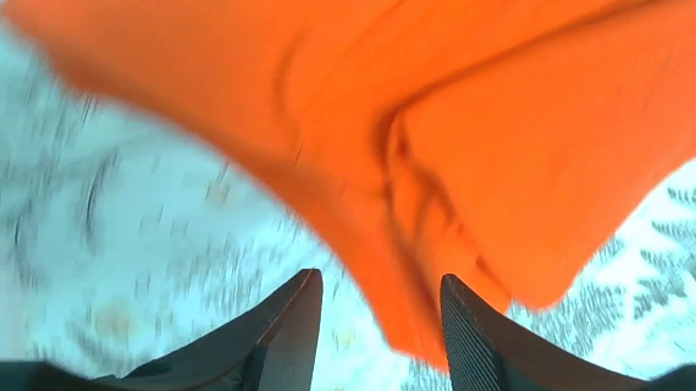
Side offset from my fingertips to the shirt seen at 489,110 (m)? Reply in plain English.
0.043 metres right.

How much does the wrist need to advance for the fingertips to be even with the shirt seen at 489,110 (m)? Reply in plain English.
About 0.073 metres along the axis.

